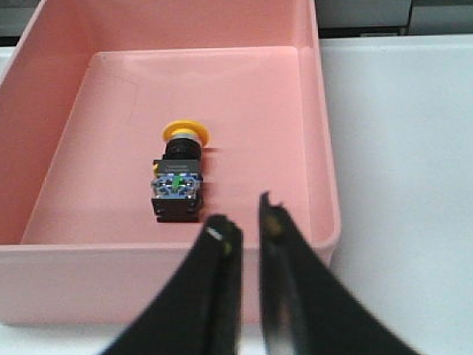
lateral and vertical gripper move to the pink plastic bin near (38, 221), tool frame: Left 160 millimetres / down 174 millimetres.
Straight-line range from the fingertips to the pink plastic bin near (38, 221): 369 millimetres.
